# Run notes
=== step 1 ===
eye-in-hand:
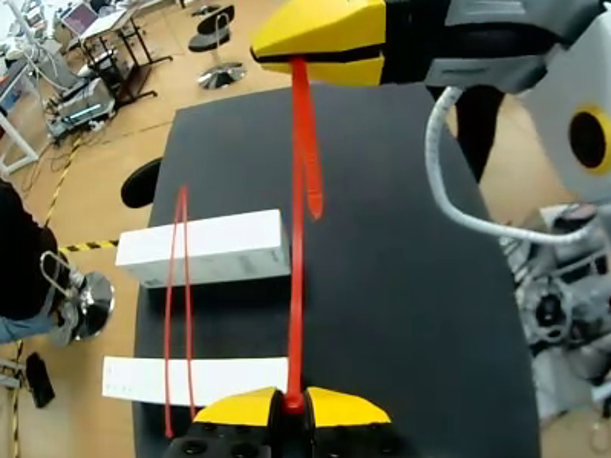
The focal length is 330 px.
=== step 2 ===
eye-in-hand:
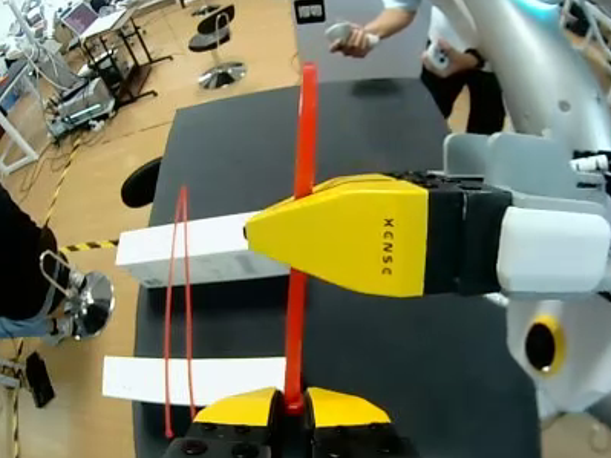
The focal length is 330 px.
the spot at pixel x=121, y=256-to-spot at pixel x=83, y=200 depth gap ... 133.5 cm
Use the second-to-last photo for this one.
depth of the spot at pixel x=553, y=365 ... 90.7 cm
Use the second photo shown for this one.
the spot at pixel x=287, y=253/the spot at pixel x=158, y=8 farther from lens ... The spot at pixel x=158, y=8
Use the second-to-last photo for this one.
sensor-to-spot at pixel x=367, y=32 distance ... 9.3 cm
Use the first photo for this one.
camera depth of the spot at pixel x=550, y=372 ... 90.3 cm
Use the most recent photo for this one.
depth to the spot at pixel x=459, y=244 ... 6.9 cm
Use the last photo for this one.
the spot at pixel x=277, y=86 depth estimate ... 211.5 cm
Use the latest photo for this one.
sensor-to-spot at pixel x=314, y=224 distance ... 7.8 cm
